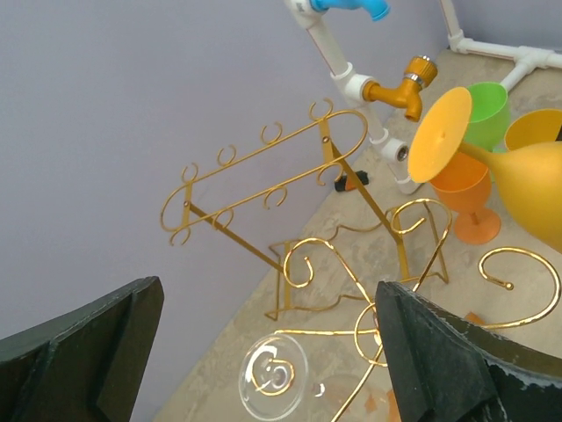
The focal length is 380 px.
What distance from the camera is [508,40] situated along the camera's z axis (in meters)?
0.84

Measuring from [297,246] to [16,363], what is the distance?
2.399ft

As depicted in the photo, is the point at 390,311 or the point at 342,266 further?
the point at 342,266

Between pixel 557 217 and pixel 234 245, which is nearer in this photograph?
pixel 557 217

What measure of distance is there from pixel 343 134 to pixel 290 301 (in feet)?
1.25

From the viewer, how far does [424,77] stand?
0.47 meters

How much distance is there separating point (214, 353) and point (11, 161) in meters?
0.52

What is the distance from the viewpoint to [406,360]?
109 mm

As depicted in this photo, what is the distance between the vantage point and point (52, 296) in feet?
1.97

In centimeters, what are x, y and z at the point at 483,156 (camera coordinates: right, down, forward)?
(15.6, -4.2, 28.6)

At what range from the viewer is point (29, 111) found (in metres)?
0.51

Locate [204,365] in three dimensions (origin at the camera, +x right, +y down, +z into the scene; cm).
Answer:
(-16.4, 32.9, 80.3)

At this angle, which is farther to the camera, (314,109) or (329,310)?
(314,109)

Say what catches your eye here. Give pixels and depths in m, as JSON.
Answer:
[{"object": "green cup", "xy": [488, 105], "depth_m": 0.602}]

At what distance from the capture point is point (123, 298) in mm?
112

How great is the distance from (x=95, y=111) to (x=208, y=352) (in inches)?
21.11

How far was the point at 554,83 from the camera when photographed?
0.71m

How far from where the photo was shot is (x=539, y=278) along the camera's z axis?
550 millimetres
